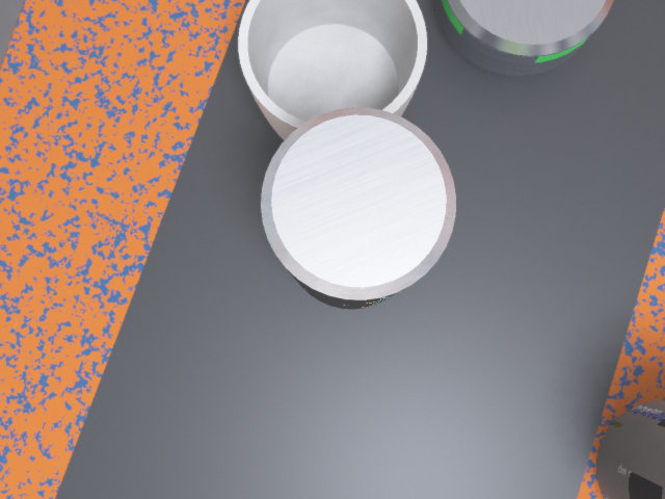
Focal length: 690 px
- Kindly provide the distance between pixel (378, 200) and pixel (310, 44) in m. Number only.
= 0.16
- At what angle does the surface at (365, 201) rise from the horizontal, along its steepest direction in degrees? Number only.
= 0
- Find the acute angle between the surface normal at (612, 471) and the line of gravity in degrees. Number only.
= 90
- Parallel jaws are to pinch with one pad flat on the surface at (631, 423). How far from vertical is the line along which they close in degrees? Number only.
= 90
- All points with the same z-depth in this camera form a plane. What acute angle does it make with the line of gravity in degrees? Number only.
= 84
